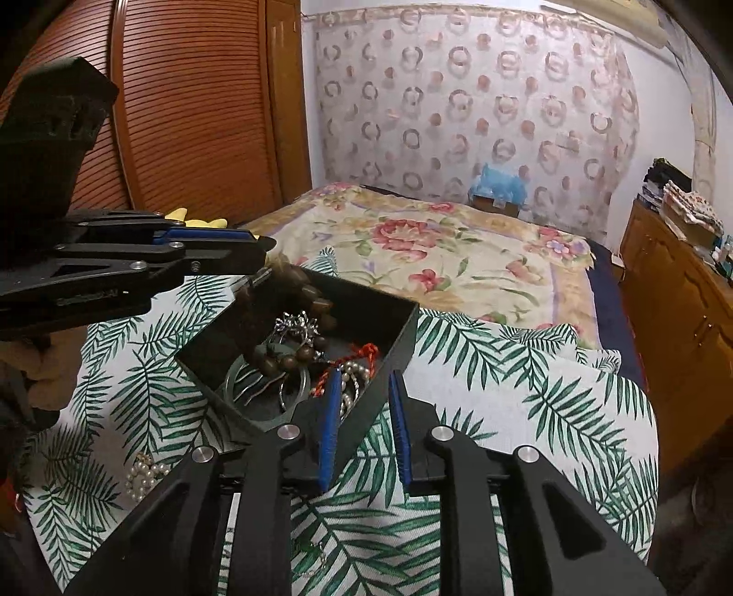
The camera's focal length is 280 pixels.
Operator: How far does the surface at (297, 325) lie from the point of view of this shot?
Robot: 23.6 cm.
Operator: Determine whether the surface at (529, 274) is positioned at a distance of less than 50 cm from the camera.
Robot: Nope.
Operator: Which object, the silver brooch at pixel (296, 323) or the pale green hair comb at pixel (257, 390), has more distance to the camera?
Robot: The silver brooch.
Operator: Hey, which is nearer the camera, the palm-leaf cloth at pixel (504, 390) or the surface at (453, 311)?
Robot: The palm-leaf cloth at pixel (504, 390).
